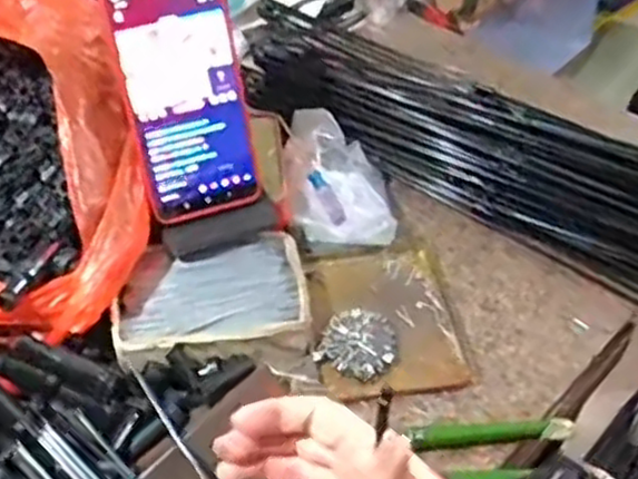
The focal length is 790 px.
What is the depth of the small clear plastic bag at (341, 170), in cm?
59.3
